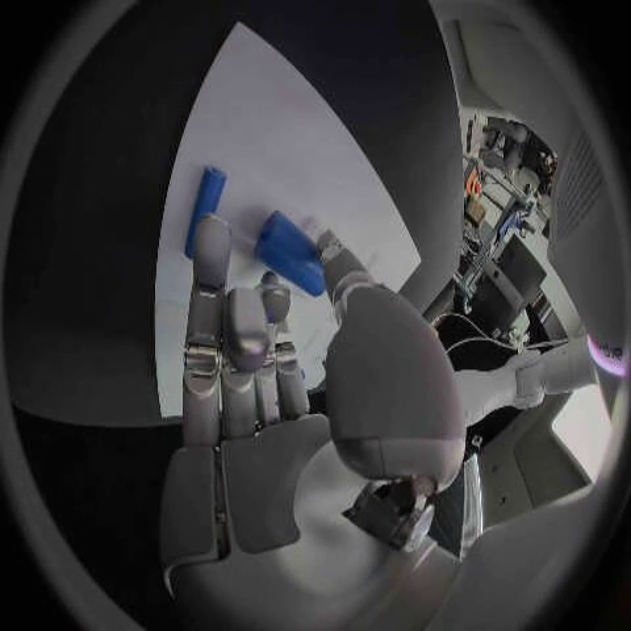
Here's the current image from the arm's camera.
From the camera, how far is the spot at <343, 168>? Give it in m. Roughly 0.127m.
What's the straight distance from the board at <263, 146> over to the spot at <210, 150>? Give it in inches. My estimate is 1.3in.
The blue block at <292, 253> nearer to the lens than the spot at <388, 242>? yep
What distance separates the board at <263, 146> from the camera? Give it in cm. The board at <263, 146> sits about 9.3cm away.
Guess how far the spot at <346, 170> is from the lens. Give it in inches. 5.1in.
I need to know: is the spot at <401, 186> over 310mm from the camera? nope
